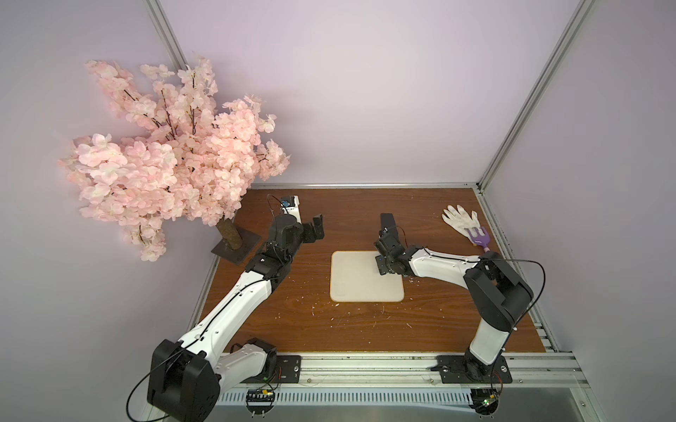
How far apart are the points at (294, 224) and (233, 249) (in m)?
0.55
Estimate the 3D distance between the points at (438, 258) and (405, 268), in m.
0.11
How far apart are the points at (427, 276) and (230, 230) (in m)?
0.70
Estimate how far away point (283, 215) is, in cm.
62.4
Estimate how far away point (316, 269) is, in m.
0.96
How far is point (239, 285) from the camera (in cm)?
52.3
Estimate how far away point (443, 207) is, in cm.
114.3
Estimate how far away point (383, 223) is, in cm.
109.8
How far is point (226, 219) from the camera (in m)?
0.83
